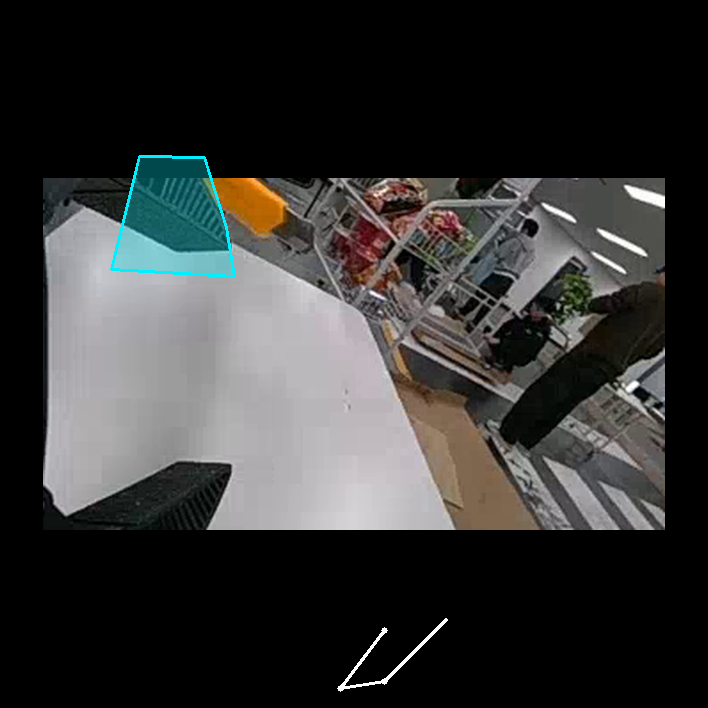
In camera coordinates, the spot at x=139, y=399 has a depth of 0.41 m.
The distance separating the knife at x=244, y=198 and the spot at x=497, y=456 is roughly 2.91 m.
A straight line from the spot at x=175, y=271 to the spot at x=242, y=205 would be 0.45 m long.
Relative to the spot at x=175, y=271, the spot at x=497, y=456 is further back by 2.15 m.
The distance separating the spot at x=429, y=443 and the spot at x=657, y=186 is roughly 4.44 m.
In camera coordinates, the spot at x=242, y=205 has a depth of 0.25 m.
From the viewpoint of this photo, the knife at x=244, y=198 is 0.24 m away.
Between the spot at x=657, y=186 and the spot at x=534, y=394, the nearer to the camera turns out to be the spot at x=534, y=394.
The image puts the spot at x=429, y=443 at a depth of 2.21 m.
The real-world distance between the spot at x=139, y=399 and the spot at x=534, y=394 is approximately 2.94 m.
